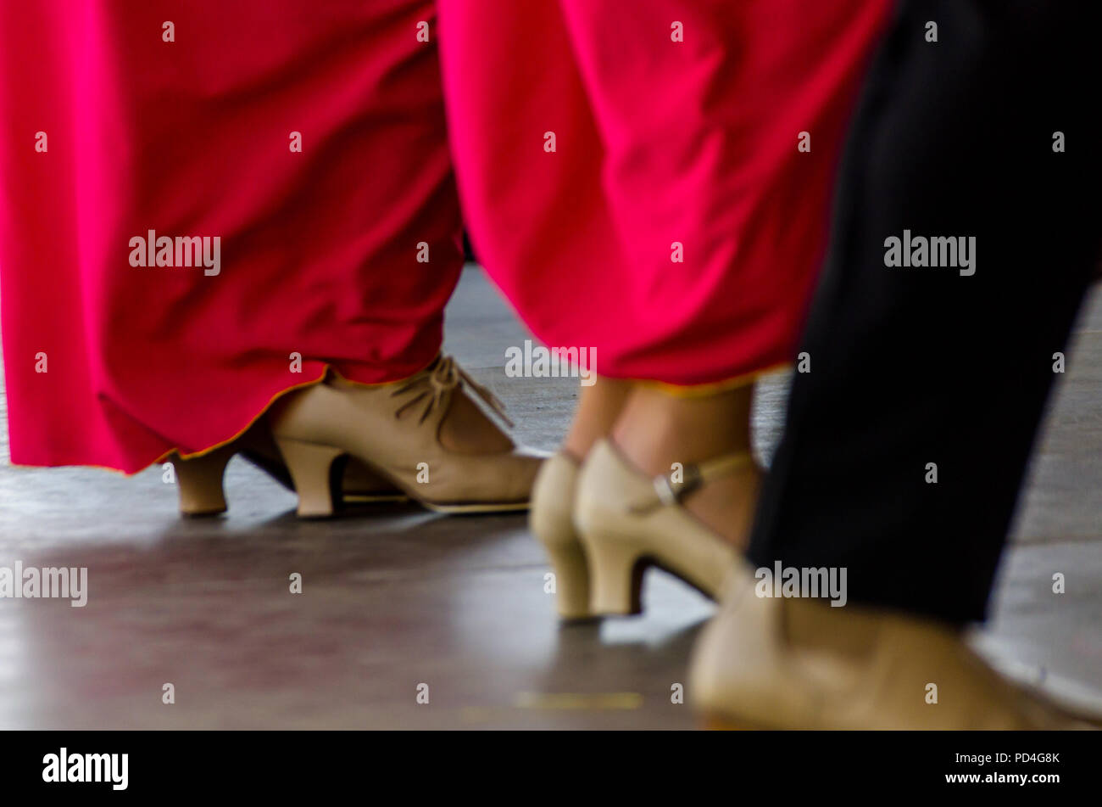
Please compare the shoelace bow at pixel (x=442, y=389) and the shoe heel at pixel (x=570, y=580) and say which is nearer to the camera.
the shoe heel
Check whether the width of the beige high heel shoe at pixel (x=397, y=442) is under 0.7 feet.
yes
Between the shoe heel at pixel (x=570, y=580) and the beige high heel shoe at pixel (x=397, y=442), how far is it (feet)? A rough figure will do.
approximately 1 foot
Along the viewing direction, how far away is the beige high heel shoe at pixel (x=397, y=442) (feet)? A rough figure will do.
approximately 6 feet
